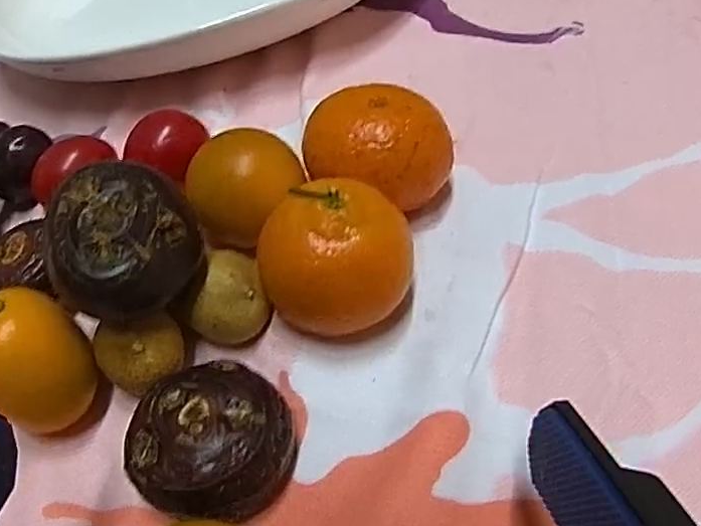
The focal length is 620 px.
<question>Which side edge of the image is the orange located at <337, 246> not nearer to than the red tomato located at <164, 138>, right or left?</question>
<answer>left</answer>
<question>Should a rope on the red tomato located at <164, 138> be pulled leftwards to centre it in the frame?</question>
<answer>no</answer>
